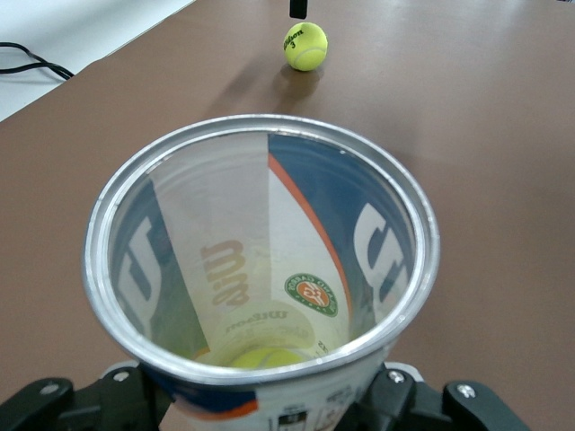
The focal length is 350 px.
- Measure the width of the fuzzy yellow tennis ball at pixel (306, 39) from the image. (Unit: cm)
- 6.4 cm
- Given the can at pixel (260, 262) and the fuzzy yellow tennis ball at pixel (306, 39), return the one closer to the camera.
- the can
- What distance is there between the can at pixel (260, 262) and the fuzzy yellow tennis ball at pixel (306, 39), in cm?
- 42.6 cm
